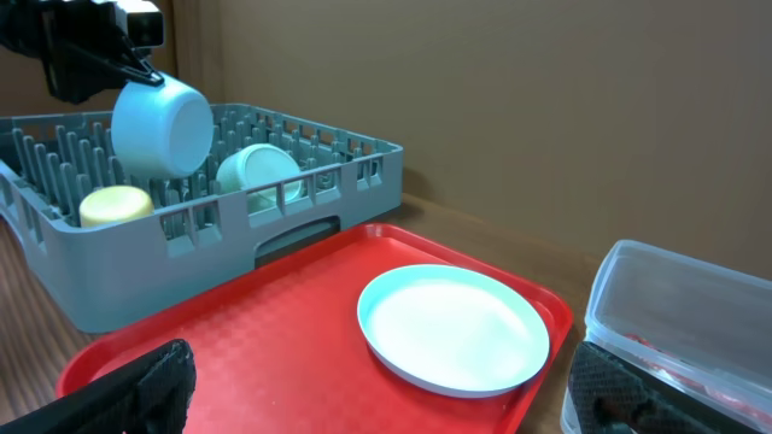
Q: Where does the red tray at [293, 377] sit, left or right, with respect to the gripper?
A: left
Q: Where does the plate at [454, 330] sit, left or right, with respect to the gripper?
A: right
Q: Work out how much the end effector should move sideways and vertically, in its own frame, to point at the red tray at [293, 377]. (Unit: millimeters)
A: 74 to the left, then 184 down
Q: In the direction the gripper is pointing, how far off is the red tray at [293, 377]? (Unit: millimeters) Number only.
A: 165
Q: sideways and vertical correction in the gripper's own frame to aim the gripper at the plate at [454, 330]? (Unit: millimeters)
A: 70 to the right, then 195 down
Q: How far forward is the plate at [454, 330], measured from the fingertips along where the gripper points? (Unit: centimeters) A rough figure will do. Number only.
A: 24
